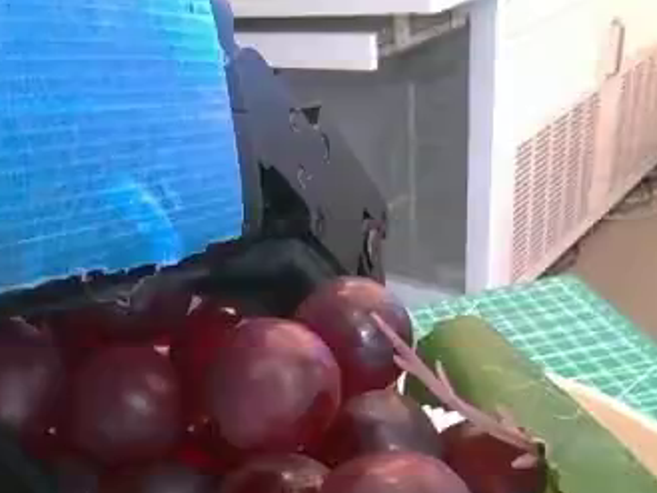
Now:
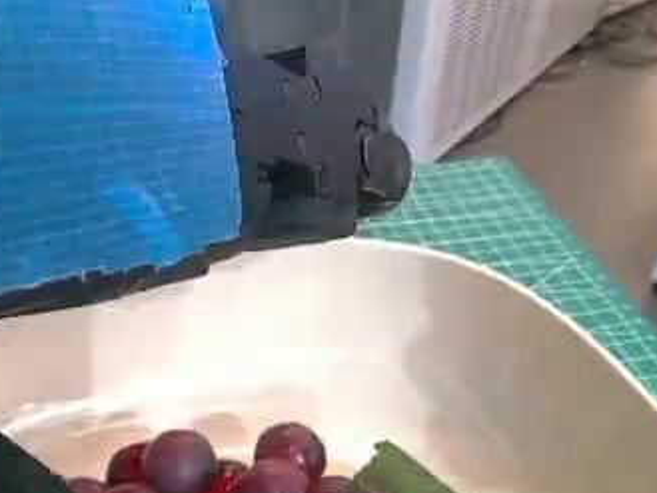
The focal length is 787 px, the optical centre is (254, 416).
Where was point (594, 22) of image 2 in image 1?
out of view
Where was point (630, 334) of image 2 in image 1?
out of view
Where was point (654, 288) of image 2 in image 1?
out of view
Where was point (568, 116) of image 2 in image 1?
[647, 243]
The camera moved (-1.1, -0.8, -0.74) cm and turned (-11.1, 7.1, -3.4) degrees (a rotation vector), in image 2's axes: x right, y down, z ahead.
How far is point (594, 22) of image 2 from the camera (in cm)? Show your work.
Same point in image 1: out of view, so can't triangulate
Estimated depth ≈ 241.6 cm
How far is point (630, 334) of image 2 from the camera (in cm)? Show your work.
Same point in image 1: out of view, so can't triangulate
Estimated depth ≈ 34.6 cm
